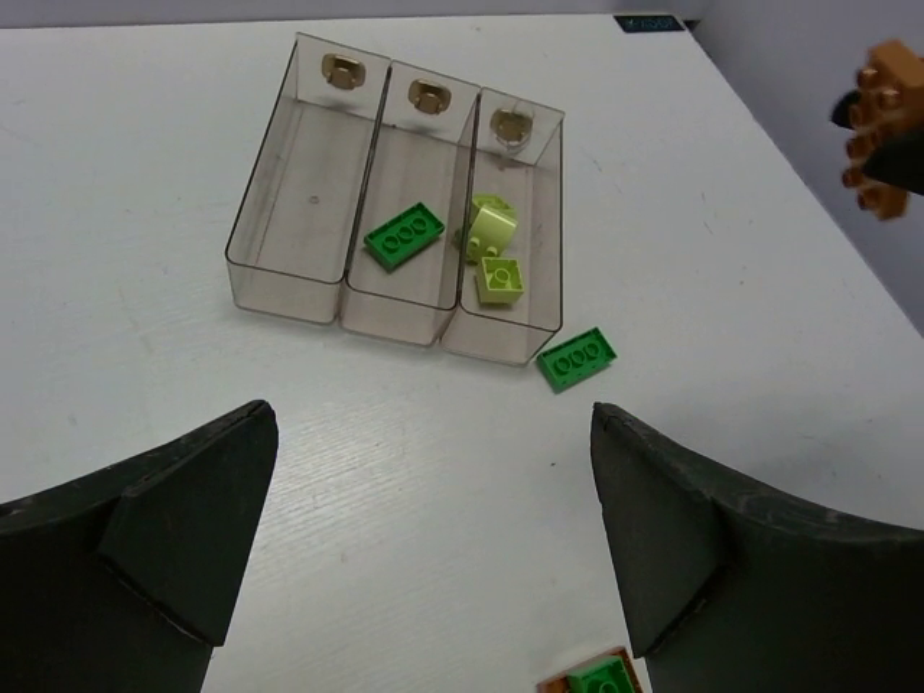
If the camera photo were rotated 180 degrees, which side of the small green lego at pixel column 498, row 277 would the orange-brown lego at pixel column 890, row 80 appear on: right or left?
a) left b) right
a)

Which way should the camera pan to push the orange-brown lego at pixel column 890, row 80 further from the centre of the view, right or left?
a) right b) left
b)

Does a band rising from the image's bottom edge touch the orange-brown lego at pixel column 890, row 80 before it touches the small green lego at pixel column 498, row 277?
a) no b) yes
a)

